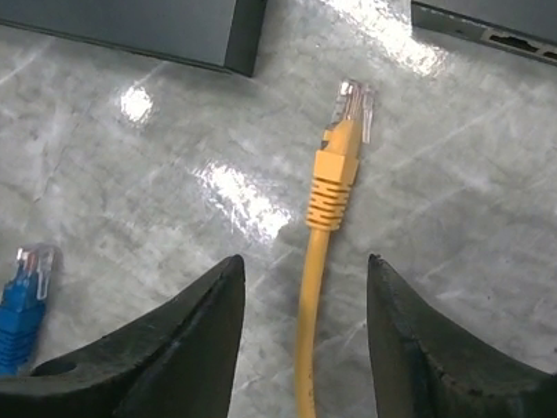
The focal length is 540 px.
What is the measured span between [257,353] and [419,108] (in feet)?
0.308

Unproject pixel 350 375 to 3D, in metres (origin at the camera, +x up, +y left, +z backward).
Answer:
(-0.053, -0.023, -0.172)

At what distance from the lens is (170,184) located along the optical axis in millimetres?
180

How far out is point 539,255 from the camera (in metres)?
0.153

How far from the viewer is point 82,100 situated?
185mm

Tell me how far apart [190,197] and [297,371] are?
6.5cm

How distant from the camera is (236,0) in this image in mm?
143

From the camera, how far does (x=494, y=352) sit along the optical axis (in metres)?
0.082

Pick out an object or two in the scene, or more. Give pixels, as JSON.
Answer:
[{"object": "brittle clear plug", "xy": [350, 111]}]

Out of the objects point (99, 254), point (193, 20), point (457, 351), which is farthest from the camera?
point (99, 254)

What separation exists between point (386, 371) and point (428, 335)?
0.014 m

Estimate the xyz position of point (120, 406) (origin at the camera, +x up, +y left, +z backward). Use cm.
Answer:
(-2.3, 1.8, -6.5)

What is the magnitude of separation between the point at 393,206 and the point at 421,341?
81mm

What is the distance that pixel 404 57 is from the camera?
0.157 metres

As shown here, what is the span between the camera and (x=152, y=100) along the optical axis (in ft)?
0.586

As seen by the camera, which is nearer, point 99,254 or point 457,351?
point 457,351

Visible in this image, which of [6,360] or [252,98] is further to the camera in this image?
[6,360]

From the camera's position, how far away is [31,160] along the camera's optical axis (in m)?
0.192
